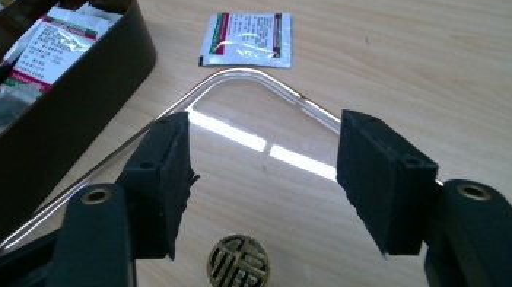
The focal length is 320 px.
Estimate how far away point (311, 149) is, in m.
0.229
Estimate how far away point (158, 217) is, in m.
0.072
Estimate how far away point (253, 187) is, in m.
0.216
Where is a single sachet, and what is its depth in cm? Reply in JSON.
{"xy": [248, 40], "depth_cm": 29.8}
